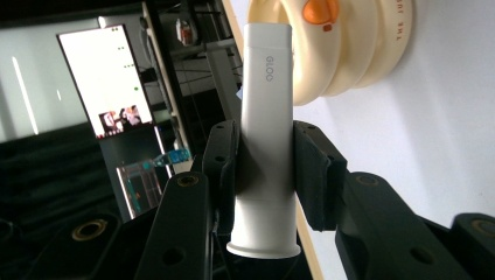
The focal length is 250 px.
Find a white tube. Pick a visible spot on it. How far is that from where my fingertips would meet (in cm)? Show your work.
Where the fingertips would meet: at (270, 154), depth ~ 11.2 cm
White tube: at (265, 145), depth ~ 8.4 cm
Forward = object depth - fingertip depth = 8.4 - 11.2 = -2.8 cm
Right of the fingertips ~ -0.4 cm
Down from the fingertips ~ -0.5 cm
Total distance = sqrt(forward**2 + right**2 + down**2) = sqrt((-2.8)**2 + (-0.4)**2 + (-0.5)**2) = 2.9 cm
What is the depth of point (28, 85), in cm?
174.6
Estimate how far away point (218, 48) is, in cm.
172.9
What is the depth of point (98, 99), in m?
1.36
